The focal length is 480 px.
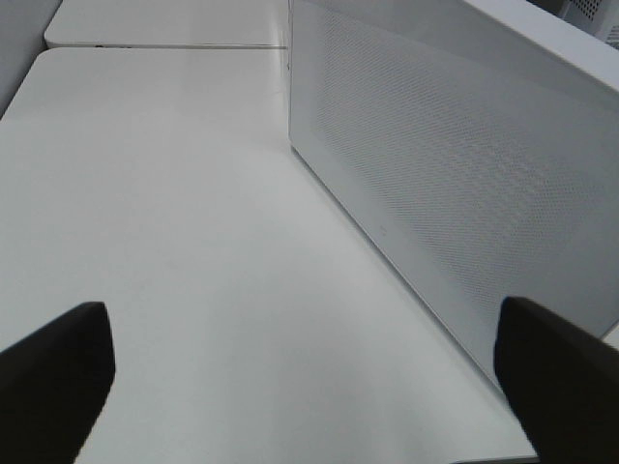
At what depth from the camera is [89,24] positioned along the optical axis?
0.733 m

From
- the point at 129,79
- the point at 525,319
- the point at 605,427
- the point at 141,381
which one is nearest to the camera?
the point at 605,427

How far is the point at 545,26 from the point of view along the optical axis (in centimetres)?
24.1

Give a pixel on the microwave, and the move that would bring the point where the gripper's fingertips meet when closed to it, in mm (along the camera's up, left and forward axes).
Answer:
(455, 184), offset (50, -98, 198)

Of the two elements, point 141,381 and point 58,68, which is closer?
point 141,381

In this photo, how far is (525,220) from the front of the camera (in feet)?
0.904

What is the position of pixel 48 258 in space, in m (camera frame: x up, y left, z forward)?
(-0.043, 0.236, 0.440)

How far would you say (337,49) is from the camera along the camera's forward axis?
391mm

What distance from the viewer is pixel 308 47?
43.3cm

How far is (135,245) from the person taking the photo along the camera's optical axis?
17.76 inches

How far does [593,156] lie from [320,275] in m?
0.252

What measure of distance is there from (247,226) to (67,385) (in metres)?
0.369

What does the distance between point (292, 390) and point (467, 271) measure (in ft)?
0.512

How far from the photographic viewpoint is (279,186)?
505 mm

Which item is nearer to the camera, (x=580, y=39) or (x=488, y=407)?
(x=580, y=39)

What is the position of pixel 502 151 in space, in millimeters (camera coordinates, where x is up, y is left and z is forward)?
(34, -110, 272)

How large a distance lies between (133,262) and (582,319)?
35.4 centimetres

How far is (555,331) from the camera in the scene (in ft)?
0.323
